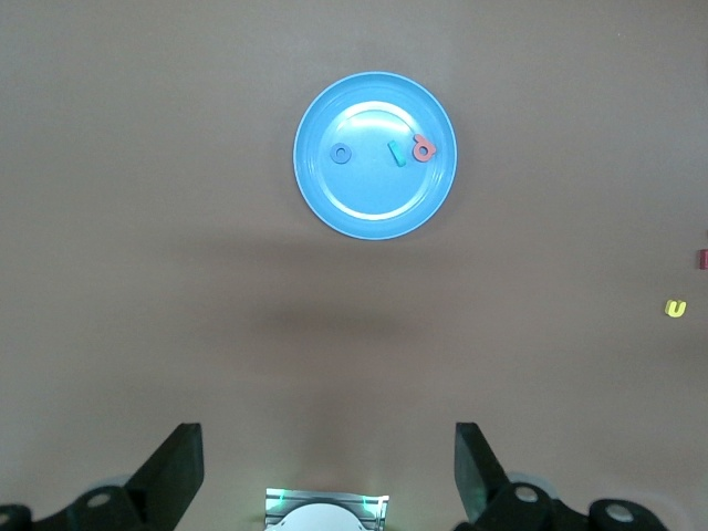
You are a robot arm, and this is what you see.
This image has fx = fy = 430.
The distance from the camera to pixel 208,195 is 54.2cm.
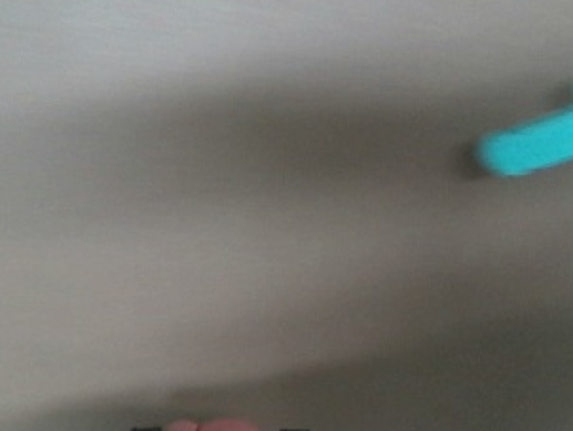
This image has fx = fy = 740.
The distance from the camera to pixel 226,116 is 16.9cm.
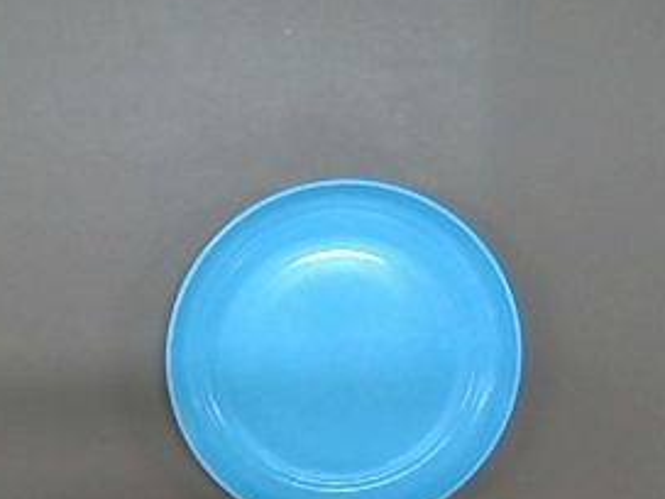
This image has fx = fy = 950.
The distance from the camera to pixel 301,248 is 53.3cm.
